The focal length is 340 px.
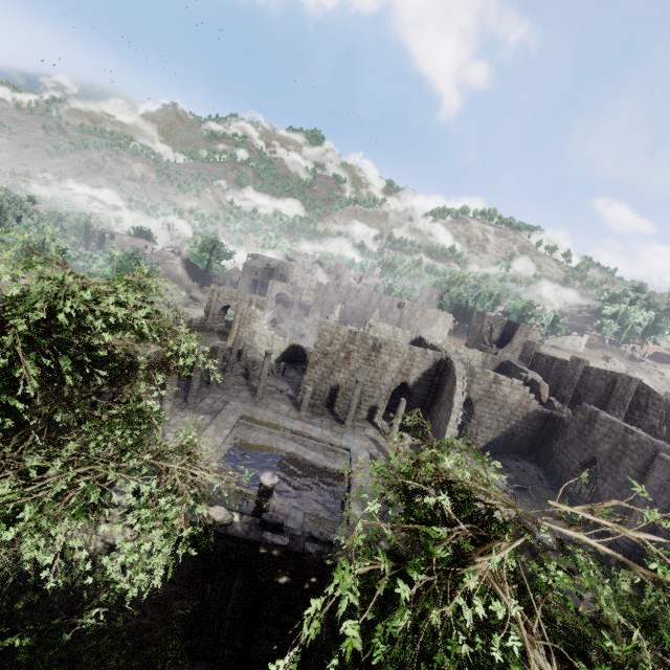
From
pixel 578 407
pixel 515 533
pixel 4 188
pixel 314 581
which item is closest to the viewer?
pixel 314 581

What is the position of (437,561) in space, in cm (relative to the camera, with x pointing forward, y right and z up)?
(181, 55, -123)

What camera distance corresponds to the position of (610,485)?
20266mm

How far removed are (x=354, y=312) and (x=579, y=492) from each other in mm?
56431

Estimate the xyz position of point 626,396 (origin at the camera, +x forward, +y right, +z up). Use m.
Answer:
(29.41, 25.59, -5.38)

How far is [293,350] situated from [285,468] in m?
19.5

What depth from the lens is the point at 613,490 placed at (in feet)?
65.6

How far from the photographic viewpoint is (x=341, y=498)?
687 inches

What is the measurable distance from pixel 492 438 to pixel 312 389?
50.6 feet

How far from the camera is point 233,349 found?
28.0 m

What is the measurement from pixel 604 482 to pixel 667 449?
4.42 meters

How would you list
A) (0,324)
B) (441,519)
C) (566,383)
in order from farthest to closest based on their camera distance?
(566,383) > (0,324) > (441,519)

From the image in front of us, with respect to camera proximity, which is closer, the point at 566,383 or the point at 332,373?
the point at 332,373

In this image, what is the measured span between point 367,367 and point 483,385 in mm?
9353

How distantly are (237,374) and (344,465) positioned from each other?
27927mm

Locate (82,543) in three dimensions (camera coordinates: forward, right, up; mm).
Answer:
(4250, -3207, -2650)

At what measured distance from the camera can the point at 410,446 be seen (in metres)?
25.1

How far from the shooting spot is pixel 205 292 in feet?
250

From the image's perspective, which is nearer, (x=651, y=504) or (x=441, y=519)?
(x=441, y=519)

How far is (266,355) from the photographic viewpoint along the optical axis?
79.4 feet

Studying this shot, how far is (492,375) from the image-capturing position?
26.7m

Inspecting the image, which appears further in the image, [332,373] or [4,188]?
[4,188]

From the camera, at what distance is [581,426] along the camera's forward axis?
23688 mm
